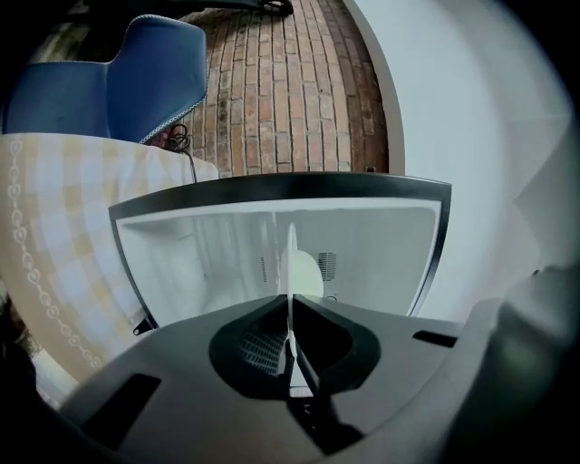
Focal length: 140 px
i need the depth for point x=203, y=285 Roughly 31.1 cm.
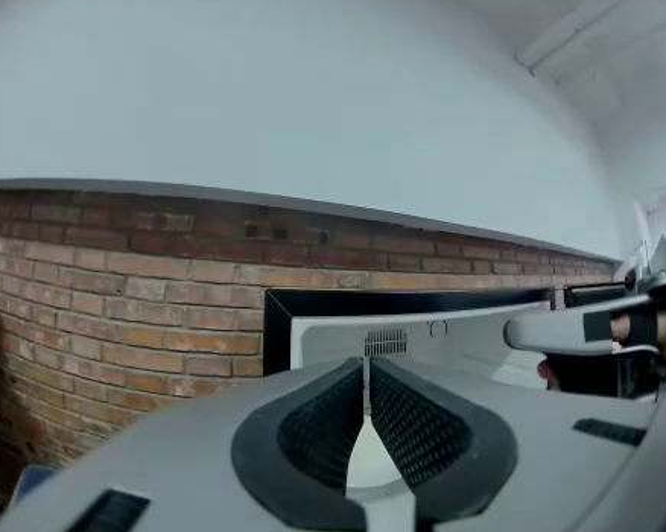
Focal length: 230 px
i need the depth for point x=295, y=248 Roughly 59.7 cm.
